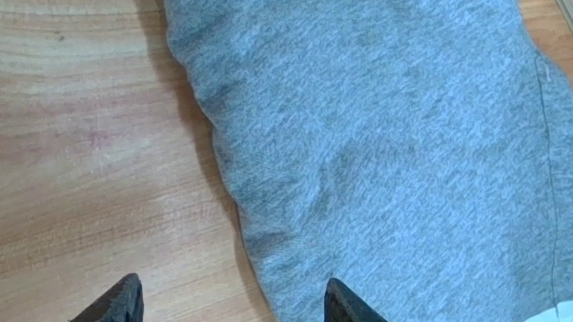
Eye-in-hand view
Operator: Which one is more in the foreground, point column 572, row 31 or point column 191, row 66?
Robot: point column 191, row 66
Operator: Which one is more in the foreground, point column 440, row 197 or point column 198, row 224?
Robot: point column 198, row 224
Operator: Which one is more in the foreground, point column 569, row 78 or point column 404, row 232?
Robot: point column 404, row 232
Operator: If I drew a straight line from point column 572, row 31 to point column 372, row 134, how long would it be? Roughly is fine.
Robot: 133 millimetres
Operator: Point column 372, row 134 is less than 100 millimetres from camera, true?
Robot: nope
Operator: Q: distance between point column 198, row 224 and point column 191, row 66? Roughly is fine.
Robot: 50 millimetres
